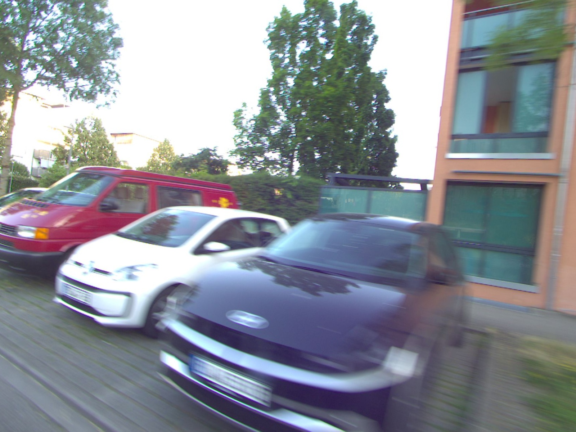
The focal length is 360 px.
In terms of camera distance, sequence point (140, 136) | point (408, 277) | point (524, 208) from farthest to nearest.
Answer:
point (140, 136), point (524, 208), point (408, 277)

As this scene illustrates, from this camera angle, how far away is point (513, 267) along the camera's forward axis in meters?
8.23

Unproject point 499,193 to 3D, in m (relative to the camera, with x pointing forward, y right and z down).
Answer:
(8.42, 5.02, -0.51)

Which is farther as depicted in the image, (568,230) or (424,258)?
(568,230)

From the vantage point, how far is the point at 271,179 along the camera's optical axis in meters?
11.6

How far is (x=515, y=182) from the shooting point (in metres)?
8.12

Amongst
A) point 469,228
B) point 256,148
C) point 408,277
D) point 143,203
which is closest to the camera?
point 408,277

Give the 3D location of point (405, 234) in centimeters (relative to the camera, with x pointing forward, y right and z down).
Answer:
(342, 114, 18)

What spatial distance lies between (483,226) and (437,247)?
241 inches

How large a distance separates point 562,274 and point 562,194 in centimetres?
163

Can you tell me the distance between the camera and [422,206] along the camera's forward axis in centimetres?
925

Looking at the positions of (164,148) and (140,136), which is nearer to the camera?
(164,148)

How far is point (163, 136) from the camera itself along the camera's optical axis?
55.7 meters

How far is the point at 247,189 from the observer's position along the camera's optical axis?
11884mm

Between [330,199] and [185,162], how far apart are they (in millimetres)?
12805

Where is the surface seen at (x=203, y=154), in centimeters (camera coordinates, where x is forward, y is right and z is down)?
(2223, -526, -364)

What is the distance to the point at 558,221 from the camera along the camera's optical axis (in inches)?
293

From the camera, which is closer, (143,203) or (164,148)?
(143,203)

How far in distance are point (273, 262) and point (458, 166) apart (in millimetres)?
7070

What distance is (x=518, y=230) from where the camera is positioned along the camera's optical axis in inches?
323

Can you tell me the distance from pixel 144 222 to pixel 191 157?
717 inches

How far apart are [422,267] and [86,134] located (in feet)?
160

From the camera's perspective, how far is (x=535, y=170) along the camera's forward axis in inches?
309
